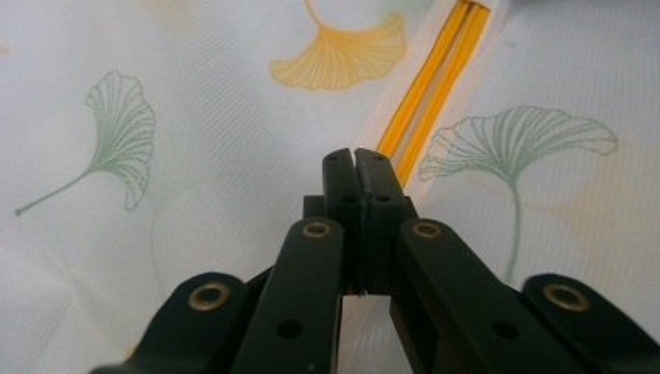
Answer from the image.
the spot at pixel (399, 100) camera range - 4.7 inches
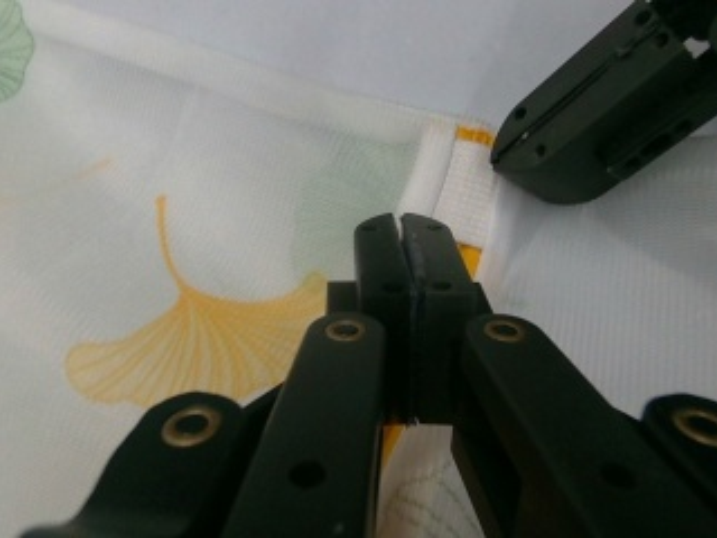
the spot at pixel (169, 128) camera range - 5.0 inches
